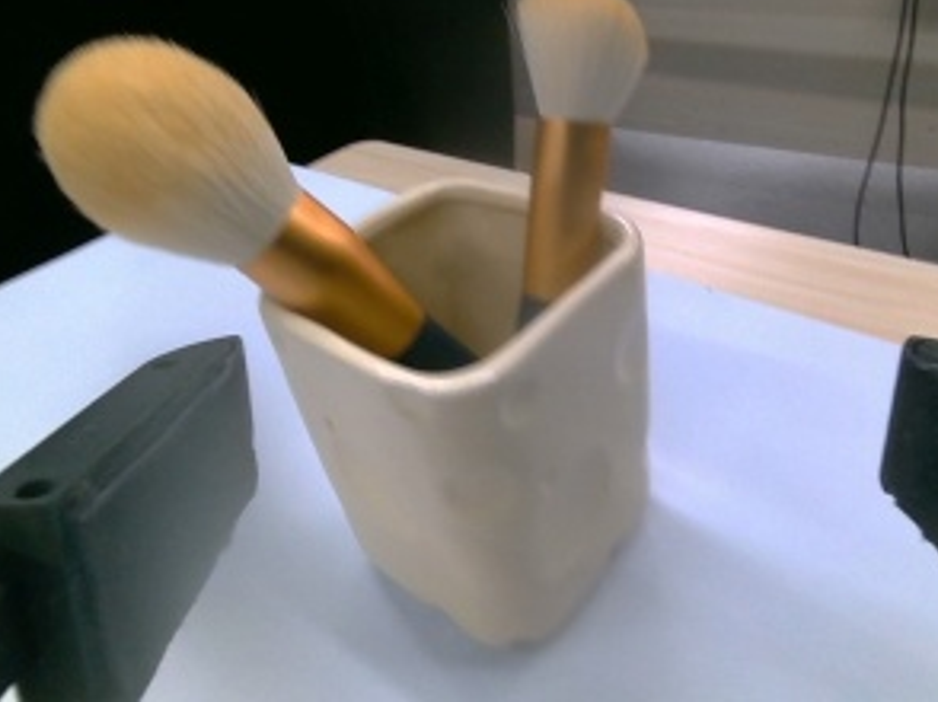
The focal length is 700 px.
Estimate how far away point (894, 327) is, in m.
0.328
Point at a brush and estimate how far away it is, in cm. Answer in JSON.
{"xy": [157, 138], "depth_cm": 14.4}
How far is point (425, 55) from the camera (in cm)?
114.5
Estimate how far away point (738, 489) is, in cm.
24.1
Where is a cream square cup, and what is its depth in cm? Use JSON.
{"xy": [486, 454], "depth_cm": 15.2}
